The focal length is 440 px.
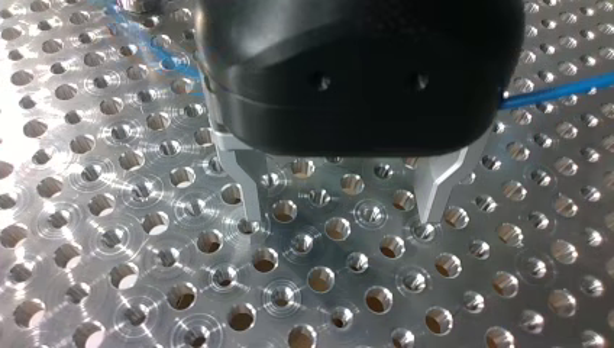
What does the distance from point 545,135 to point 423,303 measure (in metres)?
0.097

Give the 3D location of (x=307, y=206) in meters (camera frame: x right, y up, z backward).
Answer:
(-0.002, -0.007, -0.161)

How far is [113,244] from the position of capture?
148mm

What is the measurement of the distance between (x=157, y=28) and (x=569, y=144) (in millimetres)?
188

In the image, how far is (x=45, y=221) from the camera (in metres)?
0.150

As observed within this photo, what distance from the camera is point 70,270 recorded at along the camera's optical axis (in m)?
0.142

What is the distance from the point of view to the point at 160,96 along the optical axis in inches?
7.13

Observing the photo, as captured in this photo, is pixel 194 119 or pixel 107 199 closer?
pixel 107 199

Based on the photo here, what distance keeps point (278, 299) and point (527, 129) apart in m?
0.128

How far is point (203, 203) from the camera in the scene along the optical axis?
0.519ft

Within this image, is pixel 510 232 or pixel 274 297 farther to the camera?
pixel 510 232

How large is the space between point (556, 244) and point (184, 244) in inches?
5.26

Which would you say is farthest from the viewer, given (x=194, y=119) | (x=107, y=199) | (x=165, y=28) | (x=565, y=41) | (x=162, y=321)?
(x=565, y=41)

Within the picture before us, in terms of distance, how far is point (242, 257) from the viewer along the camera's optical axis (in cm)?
14.9

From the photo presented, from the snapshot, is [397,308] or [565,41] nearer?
[397,308]

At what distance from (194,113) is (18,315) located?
9.2 centimetres

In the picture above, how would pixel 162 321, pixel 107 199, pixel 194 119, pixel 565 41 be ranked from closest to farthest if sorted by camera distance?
pixel 162 321, pixel 107 199, pixel 194 119, pixel 565 41

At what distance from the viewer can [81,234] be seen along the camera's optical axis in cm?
14.9

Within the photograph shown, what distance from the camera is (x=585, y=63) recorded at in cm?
21.7

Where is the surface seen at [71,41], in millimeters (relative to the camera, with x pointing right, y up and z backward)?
(-105, 64, -192)

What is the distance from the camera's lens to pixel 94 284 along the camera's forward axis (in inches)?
5.52

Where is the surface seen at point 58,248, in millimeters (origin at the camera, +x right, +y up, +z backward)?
(-83, -20, -145)

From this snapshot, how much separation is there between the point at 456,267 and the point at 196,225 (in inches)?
3.64
